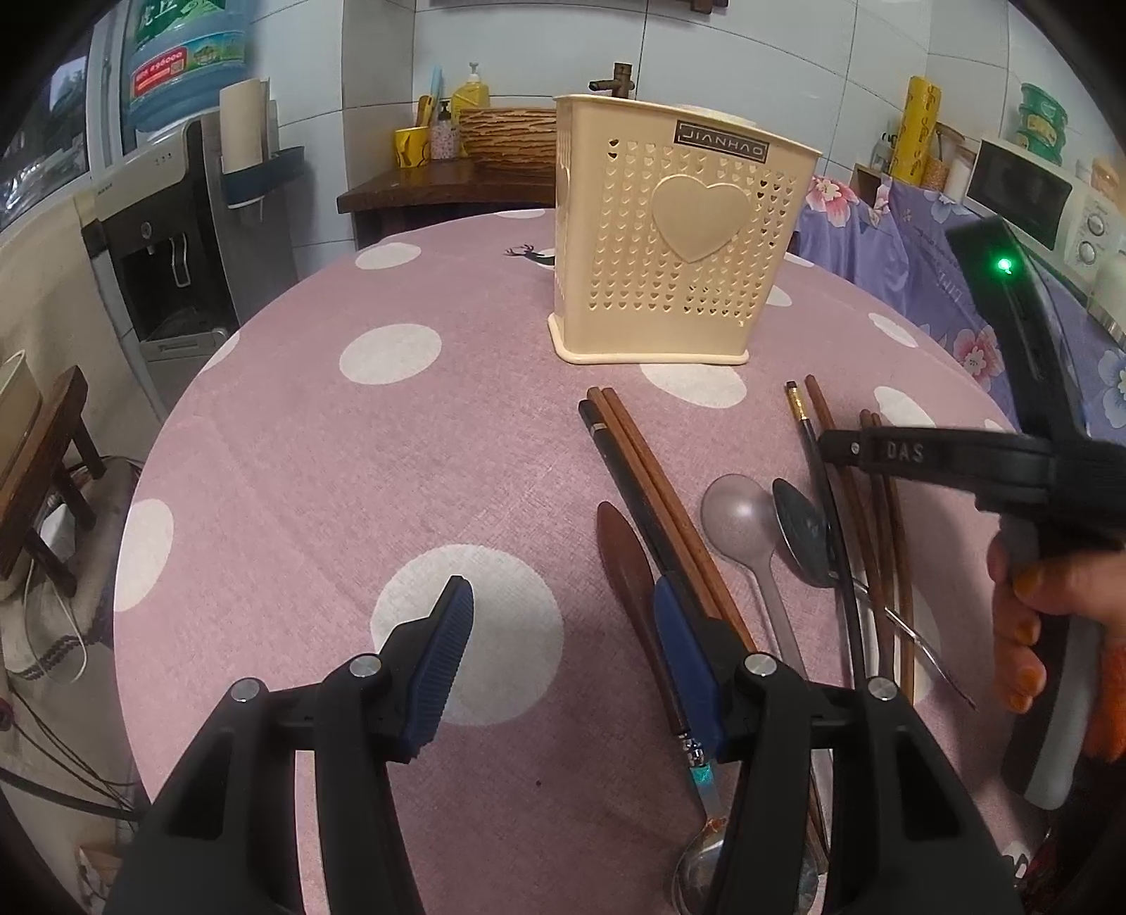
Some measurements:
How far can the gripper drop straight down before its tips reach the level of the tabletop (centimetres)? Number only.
2.3
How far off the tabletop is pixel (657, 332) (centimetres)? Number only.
2.0
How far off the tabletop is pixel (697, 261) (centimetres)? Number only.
6.9
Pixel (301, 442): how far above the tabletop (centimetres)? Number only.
0.0
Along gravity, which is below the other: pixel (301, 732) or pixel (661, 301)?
pixel (661, 301)
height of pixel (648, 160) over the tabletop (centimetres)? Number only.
12.2
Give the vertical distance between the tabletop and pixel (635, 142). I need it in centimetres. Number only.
13.0
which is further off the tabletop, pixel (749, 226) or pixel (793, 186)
pixel (793, 186)
